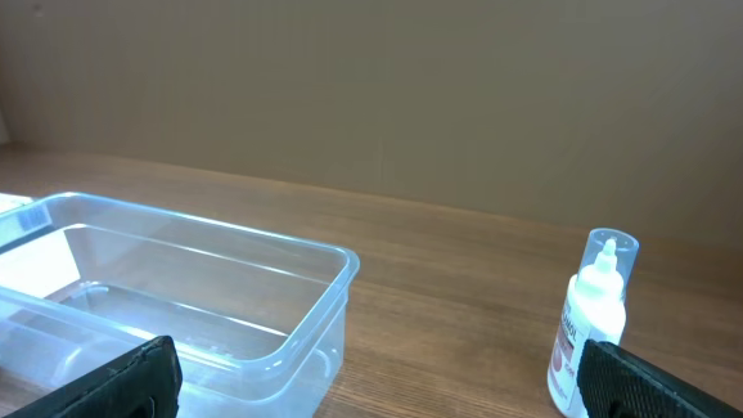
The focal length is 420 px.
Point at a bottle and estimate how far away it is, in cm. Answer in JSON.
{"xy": [593, 317], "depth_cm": 26.6}
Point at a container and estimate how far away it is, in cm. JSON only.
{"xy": [113, 272], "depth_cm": 40.7}
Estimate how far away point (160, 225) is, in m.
0.365
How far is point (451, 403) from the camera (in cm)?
31.3
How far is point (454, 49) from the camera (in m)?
0.554
